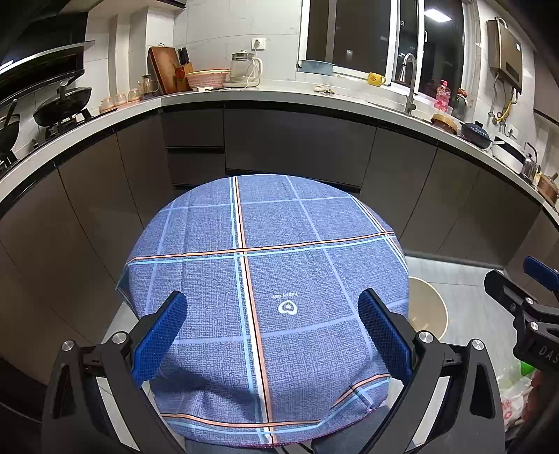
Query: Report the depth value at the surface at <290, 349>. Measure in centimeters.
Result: 25.0 centimeters
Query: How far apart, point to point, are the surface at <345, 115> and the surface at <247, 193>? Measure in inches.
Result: 22.6 inches
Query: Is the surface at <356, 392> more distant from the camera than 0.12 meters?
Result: yes
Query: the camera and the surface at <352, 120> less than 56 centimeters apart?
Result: no
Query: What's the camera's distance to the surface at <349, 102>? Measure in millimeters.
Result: 707 millimeters
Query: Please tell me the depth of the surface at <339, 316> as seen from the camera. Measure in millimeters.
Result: 289 millimeters
